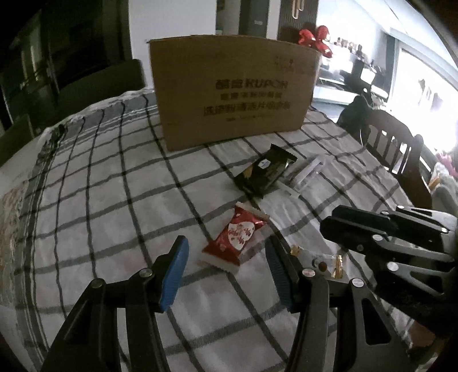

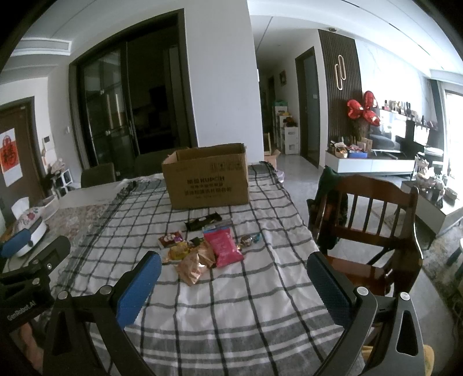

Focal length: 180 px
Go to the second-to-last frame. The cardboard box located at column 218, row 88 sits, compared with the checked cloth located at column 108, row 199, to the right in the photo.
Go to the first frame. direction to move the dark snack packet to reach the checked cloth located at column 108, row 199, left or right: left
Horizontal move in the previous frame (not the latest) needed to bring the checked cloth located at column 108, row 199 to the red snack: right.
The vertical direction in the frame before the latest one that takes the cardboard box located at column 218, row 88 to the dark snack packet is down.
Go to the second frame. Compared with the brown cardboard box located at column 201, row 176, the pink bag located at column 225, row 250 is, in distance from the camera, closer.
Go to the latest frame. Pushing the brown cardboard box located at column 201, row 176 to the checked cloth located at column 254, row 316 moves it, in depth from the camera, closer
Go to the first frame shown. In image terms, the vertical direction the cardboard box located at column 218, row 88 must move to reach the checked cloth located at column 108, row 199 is down.
